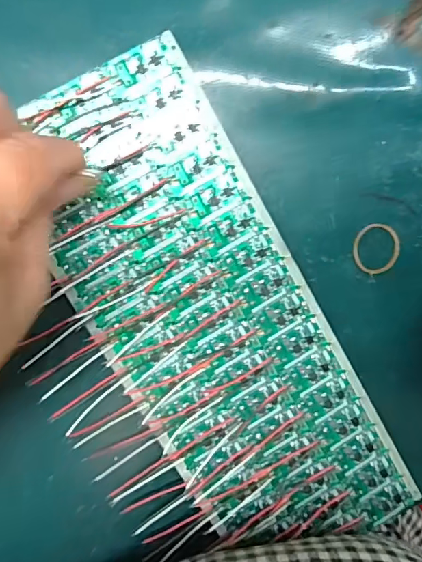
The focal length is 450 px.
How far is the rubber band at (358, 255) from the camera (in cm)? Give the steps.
Opposite edges: (376, 223), (376, 275)
Actual size ≈ 3.2 cm
Size in the image = 275 - 223 = 52 px
Depth = focal length * actual size / size in the image = 450 * 3.2 / 52 = 27.7 cm
